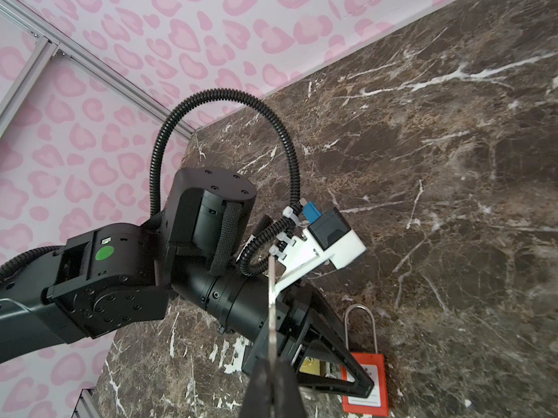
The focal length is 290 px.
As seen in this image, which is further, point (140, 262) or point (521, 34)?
point (521, 34)

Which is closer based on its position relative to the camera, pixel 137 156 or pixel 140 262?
pixel 140 262

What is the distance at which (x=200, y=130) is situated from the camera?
857mm

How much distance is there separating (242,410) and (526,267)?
266mm

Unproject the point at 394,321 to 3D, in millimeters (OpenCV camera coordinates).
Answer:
(113, 104, 286)

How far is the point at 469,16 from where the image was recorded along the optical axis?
0.368 meters

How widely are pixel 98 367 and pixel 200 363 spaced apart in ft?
1.579

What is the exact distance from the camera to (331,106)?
48.0 centimetres

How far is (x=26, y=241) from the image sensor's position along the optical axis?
0.655 meters

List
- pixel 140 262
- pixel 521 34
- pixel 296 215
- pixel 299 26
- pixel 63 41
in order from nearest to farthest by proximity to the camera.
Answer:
pixel 140 262 < pixel 296 215 < pixel 521 34 < pixel 299 26 < pixel 63 41

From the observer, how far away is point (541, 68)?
28.7 cm

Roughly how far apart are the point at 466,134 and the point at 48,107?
87.5 centimetres

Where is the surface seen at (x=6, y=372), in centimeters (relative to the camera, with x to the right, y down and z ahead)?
(-60.8, 34.0, 61.6)

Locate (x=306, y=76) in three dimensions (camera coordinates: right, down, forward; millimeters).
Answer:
(54, -244, 571)

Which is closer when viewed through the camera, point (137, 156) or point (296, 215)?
point (296, 215)

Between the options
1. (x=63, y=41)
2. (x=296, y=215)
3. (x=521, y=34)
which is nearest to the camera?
(x=296, y=215)

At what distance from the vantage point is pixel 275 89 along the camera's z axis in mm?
642

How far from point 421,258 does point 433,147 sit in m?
0.123

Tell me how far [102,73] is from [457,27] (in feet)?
2.637

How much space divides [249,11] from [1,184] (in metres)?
0.648

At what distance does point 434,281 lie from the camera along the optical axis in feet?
0.905

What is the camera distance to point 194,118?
88.1 cm

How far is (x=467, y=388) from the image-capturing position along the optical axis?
230 mm
